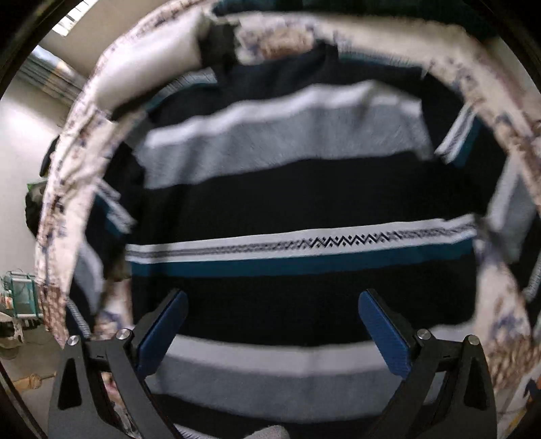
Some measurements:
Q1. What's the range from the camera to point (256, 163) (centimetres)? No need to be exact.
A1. 21 centimetres

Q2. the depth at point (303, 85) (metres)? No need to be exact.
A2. 0.21 metres

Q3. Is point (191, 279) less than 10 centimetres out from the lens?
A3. no

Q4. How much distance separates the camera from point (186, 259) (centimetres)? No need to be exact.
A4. 22 centimetres

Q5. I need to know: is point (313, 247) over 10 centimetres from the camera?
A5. yes

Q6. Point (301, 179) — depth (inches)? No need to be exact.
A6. 8 inches

